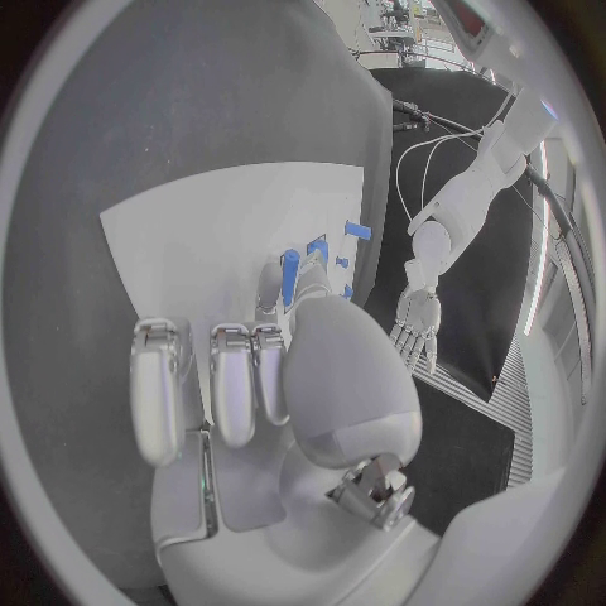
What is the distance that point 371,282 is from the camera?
2.376ft

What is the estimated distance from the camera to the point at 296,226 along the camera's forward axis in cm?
17.9

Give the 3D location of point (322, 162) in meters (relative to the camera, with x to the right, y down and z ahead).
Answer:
(0.032, -0.144, 0.190)

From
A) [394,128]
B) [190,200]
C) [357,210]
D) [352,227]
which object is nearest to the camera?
[190,200]

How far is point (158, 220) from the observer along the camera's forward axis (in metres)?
0.076

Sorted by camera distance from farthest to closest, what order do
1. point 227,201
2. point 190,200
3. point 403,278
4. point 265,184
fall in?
1. point 403,278
2. point 265,184
3. point 227,201
4. point 190,200

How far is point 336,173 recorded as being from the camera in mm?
221

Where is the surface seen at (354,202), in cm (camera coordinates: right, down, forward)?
(10.9, -15.5, 29.9)

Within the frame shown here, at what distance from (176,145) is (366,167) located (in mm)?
383

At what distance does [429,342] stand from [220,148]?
402 mm

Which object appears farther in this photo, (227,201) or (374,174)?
(374,174)

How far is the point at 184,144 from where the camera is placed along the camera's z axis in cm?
7.3

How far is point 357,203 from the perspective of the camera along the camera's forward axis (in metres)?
0.318

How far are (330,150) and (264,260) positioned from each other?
16.1 cm

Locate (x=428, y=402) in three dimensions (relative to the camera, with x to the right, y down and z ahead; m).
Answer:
(0.756, 0.461, 0.748)

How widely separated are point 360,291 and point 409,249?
1.304ft

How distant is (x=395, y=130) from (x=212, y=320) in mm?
891

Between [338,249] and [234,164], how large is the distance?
21.3 cm

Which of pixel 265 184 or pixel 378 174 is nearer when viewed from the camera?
pixel 265 184

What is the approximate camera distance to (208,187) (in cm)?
9.6

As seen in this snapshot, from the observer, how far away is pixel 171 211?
0.080 m

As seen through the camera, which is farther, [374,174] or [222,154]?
[374,174]

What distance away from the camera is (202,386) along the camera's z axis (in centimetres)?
12.7
